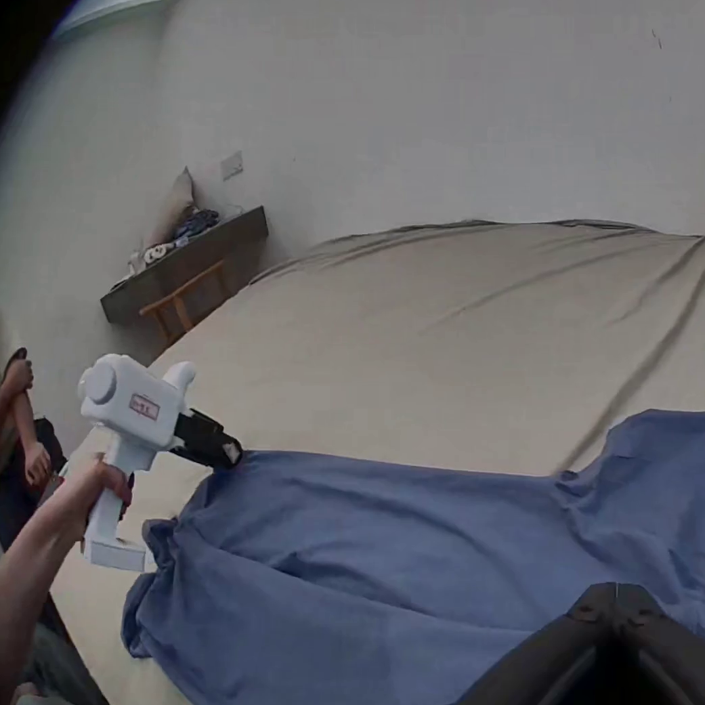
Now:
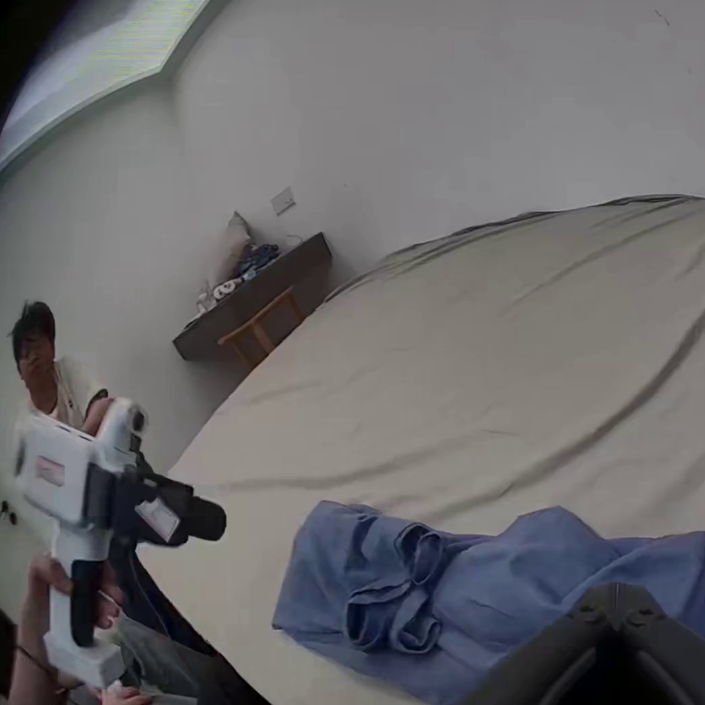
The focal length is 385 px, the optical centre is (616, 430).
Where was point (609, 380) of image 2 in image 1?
[519, 443]
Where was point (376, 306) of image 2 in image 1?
[296, 301]
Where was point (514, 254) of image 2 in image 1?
[447, 265]
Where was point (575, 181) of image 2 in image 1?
[528, 194]
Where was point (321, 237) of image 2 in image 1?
[261, 211]
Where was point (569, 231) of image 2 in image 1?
[510, 247]
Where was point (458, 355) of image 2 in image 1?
[360, 381]
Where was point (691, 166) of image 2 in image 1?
[650, 198]
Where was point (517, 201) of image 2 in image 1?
[464, 206]
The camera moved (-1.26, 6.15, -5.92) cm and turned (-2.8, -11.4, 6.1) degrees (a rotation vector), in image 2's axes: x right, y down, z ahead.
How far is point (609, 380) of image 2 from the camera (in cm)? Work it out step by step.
Match in image 1: (519, 443)
Lens distortion: small
Corrected for the turn = (519, 443) rotated by (2.8, 11.4, -6.1) degrees = (598, 430)
Disparity in y = 430 − 380 = 50 px
Pixels from centre = 430 − 430 = 0 px
Depth = (focal length × move down − pixels from centre × move ahead) ÷ disparity = (385 × 6.15 − 0 × (-5.92)) ÷ 50 = (2367.75 − 0) ÷ 50 = 2367.75 ÷ 50 = 47.4 cm
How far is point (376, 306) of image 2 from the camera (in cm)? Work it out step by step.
Match in image 1: (296, 301)
Lens distortion: too large to triangulate
Estimated depth ≈ 89.4 cm
